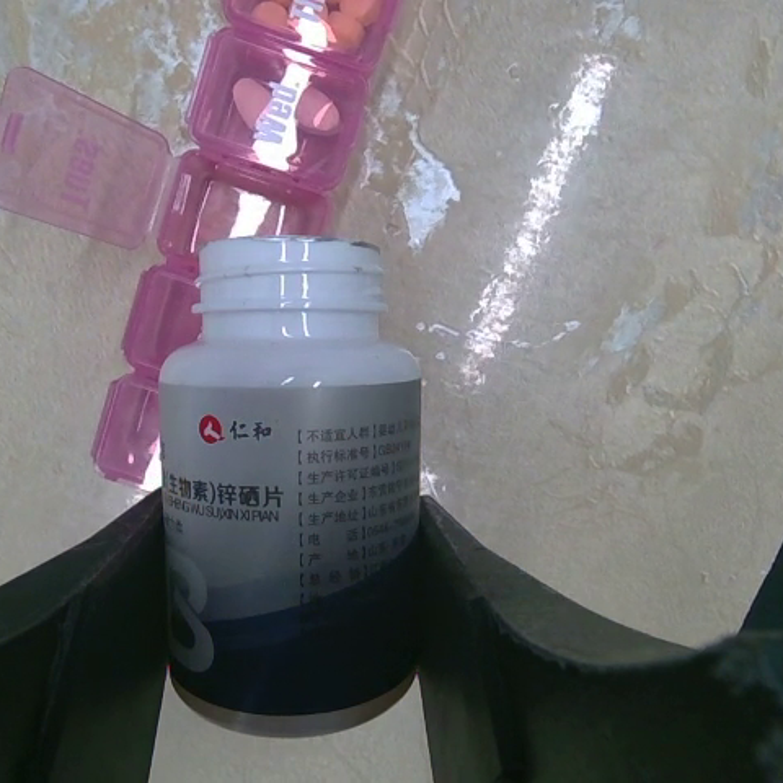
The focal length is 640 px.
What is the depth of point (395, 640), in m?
0.12
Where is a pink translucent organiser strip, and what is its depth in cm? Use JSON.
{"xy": [276, 118], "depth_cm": 15.0}
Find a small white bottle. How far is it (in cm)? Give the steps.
Position in the image: (291, 411)
Edges: (290, 237), (290, 734)
Apparent size = 734 - 237 = 497 px
Real size ≈ 8.6 cm
Distance = focal length × real size / apparent size = 640 × 8.6 / 497 = 11.1 cm
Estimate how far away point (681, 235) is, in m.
0.18
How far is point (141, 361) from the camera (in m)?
0.16
